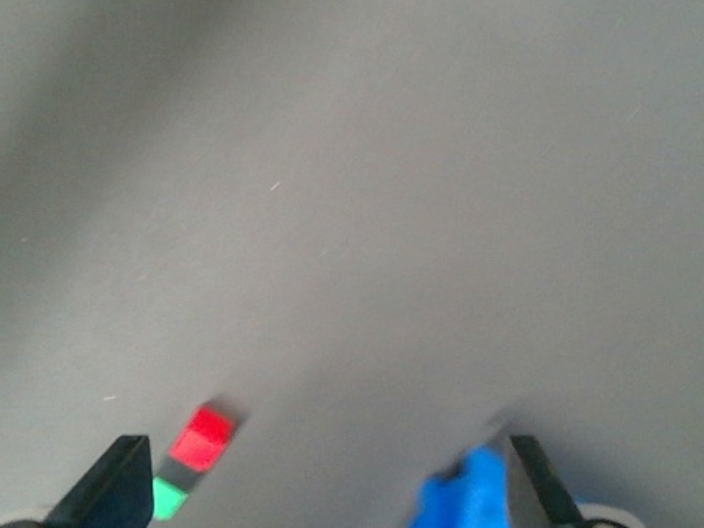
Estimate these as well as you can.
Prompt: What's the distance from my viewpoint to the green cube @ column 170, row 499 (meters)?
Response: Estimated at 0.588 meters.

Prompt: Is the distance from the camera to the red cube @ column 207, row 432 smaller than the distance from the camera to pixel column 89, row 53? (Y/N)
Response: N.

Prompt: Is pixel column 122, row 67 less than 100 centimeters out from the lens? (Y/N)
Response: Y.

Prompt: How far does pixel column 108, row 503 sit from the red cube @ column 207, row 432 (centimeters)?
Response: Around 46.3 centimeters, point to point.

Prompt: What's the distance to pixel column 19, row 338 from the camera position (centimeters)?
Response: The camera is 55.9 centimeters from pixel column 19, row 338.

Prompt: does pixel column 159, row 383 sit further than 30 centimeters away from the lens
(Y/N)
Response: Y.

